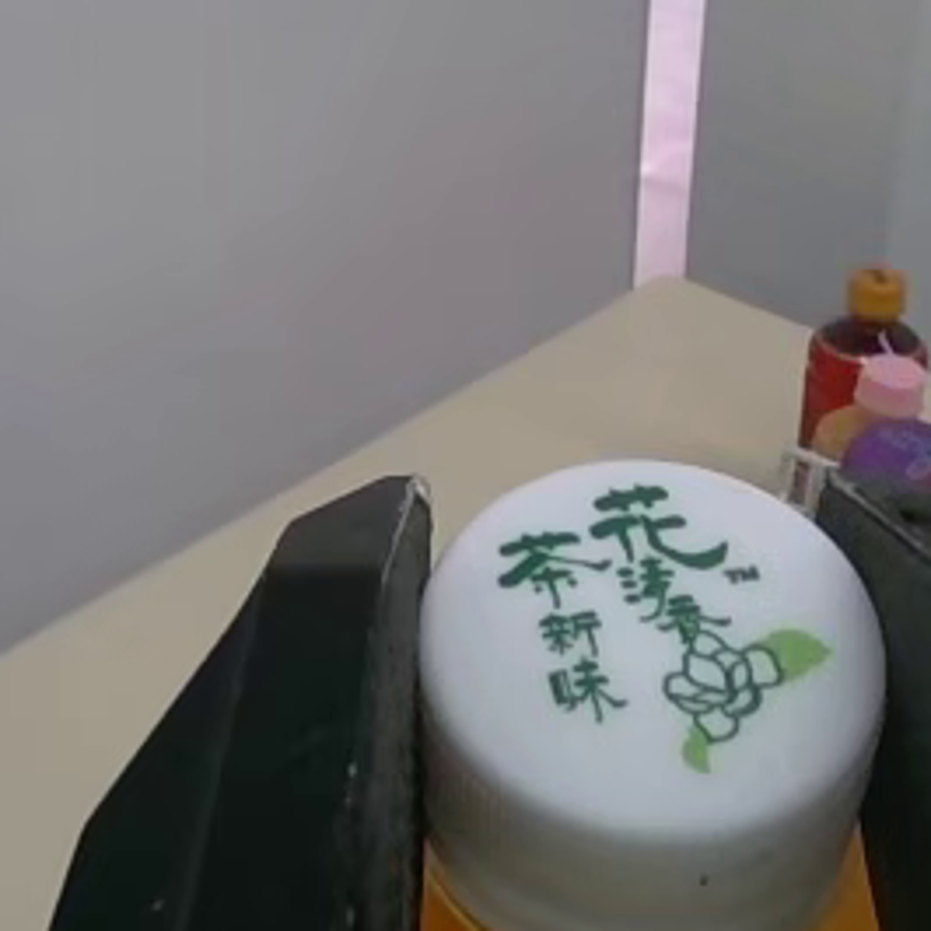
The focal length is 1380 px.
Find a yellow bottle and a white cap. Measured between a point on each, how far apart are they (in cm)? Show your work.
Yellow bottle: pixel (698, 722), depth ~ 7.9 cm
White cap: pixel (652, 645), depth ~ 8.3 cm
Offset across the image ~ 0.4 cm
Depth offset = 8.3 - 7.9 = 0.4 cm
Distance = sqrt(offset across the image**2 + depth offset**2) = sqrt(0.4**2 + 0.4**2) = 0.6 cm
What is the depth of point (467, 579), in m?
0.089
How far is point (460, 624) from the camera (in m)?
0.086
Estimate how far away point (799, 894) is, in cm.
8.0
